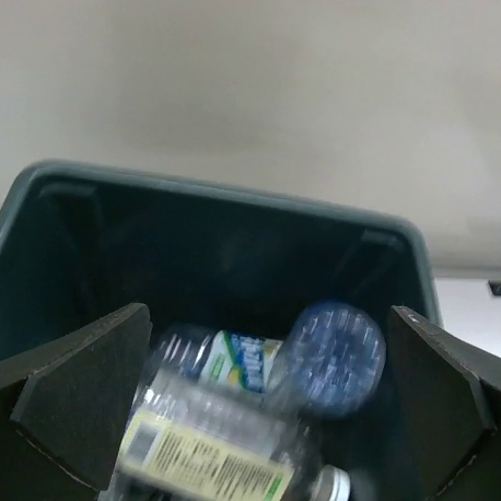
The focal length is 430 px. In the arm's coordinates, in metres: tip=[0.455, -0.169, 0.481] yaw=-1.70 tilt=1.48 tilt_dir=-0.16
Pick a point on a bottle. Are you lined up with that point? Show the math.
Bottle: pixel (200, 443)
Spot straight below the gripper: (194, 446)
Gap right in the image ~ 0.005 m
Gap up in the image ~ 0.003 m
Image right, in the arm's axes = (cos(yaw), sin(yaw)) = (cos(-1.70), sin(-1.70)) = (-0.129, -0.992)
Image up, in the arm's axes = (-sin(yaw), cos(yaw)) = (0.992, -0.129)
Move = gap right * image right + gap up * image up = 0.005 * (-0.129, -0.992) + 0.003 * (0.992, -0.129) = (0.002, -0.005) m
New position = tip + move = (0.455, -0.169) + (0.002, -0.005) = (0.457, -0.174) m
Length of the move = sqrt(0.002**2 + (-0.005)**2) = 0.005 m
Lined up (within 0.02 m)? 0.005 < 0.02, so yes
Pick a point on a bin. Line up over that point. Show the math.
Bin: pixel (86, 241)
Spot straight below the gripper: (194, 446)
Gap right in the image ~ -0.114 m
Gap up in the image ~ 0.158 m
Image right, in the arm's axes = (cos(yaw), sin(yaw)) = (cos(-1.70), sin(-1.70)) = (-0.129, -0.992)
Image up, in the arm's axes = (-sin(yaw), cos(yaw)) = (0.992, -0.129)
Move = gap right * image right + gap up * image up = -0.114 * (-0.129, -0.992) + 0.158 * (0.992, -0.129) = (0.171, 0.093) m
New position = tip + move = (0.455, -0.169) + (0.171, 0.093) = (0.626, -0.076) m
Length of the move = sqrt(0.171**2 + 0.093**2) = 0.195 m
Lined up already (within 0.02 m)? 0.195 >= 0.02, so no
